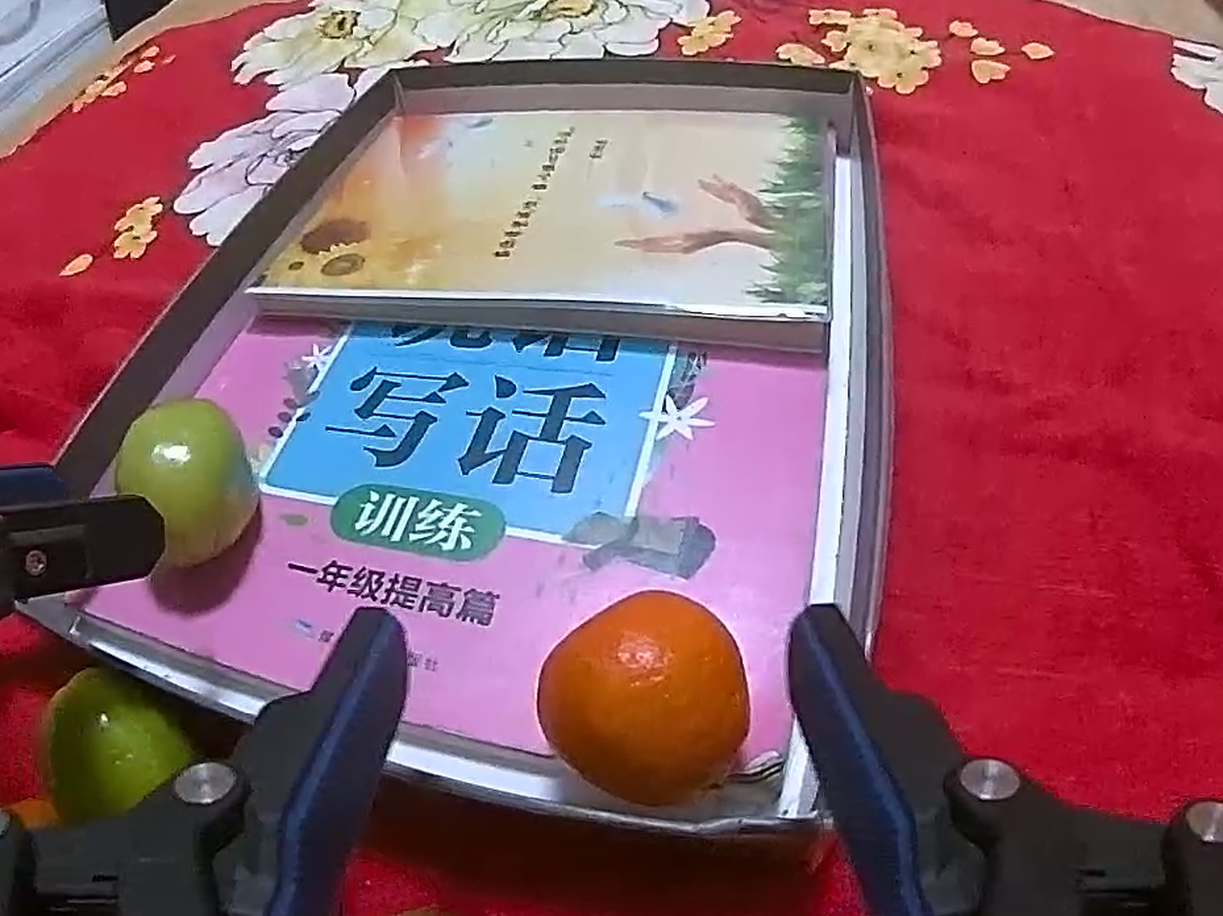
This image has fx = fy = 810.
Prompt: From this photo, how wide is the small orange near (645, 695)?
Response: 3.8 centimetres

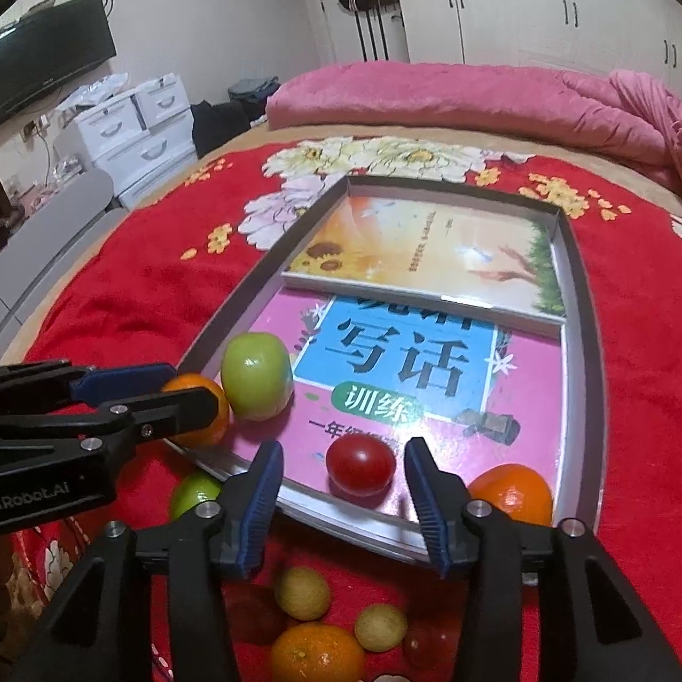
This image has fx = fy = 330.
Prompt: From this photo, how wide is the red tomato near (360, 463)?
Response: 3.0 centimetres

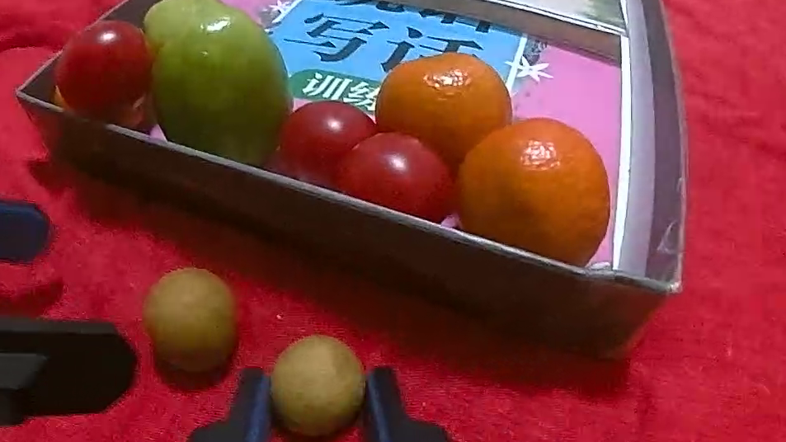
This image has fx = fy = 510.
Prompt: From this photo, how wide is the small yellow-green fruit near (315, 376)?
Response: 2.1 centimetres

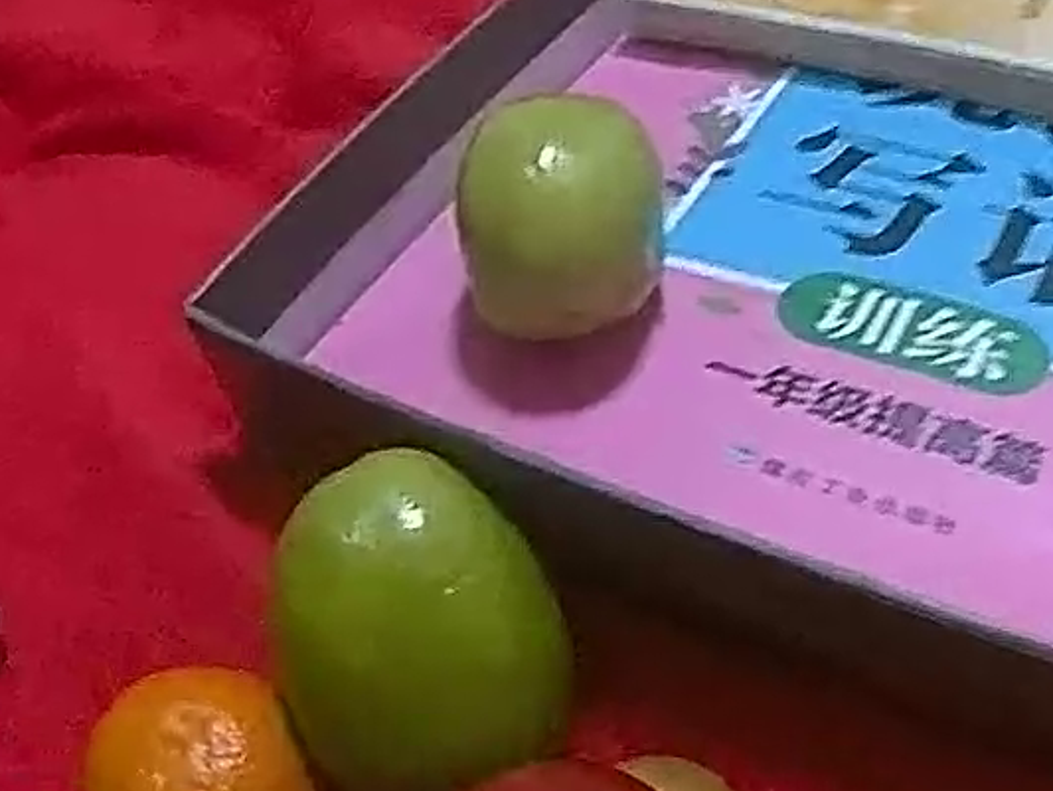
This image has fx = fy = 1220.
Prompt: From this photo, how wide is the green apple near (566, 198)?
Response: 3.6 centimetres

